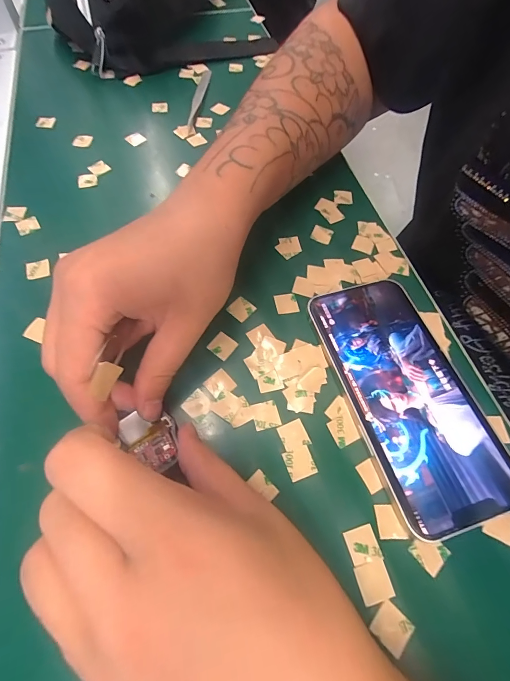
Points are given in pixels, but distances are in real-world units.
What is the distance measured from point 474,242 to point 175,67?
36.3 centimetres

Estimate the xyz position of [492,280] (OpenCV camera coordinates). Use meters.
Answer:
(0.150, -0.039, 0.222)

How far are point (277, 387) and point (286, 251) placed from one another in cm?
10.7

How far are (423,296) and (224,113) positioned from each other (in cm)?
26.4

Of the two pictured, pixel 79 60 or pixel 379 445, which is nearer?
pixel 379 445

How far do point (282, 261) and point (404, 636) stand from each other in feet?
0.70

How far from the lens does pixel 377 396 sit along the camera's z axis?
8.20 inches

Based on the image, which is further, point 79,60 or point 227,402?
point 79,60

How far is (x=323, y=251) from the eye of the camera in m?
0.26

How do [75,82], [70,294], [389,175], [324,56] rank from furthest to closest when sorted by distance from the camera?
[389,175] → [75,82] → [324,56] → [70,294]

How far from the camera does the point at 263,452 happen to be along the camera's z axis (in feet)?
0.66

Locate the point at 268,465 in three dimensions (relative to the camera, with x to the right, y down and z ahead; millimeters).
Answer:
(7, 67, 197)

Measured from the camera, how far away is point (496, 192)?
188mm

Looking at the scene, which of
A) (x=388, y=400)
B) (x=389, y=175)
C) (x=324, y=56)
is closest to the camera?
(x=388, y=400)

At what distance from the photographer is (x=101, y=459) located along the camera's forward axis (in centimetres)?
12.0

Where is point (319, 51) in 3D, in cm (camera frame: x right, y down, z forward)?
(4.6, -20.8, 23.3)

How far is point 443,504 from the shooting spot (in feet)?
0.61

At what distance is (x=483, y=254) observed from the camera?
0.723 feet

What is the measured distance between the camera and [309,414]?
0.685 ft

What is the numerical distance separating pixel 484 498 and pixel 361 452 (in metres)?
0.06

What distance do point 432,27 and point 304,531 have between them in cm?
30.4

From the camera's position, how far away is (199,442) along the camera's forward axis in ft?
0.59

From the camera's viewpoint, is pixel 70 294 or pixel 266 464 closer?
pixel 70 294
